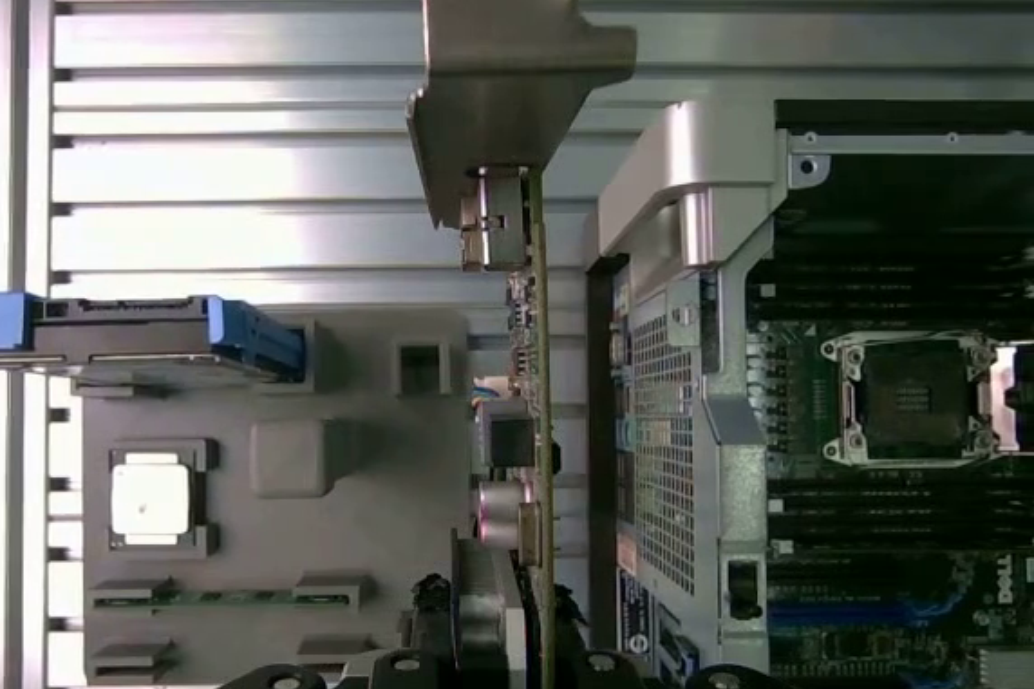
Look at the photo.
A gripper closing on the CPU socket at column 915, row 387 needs an opening of about 0.082 m.
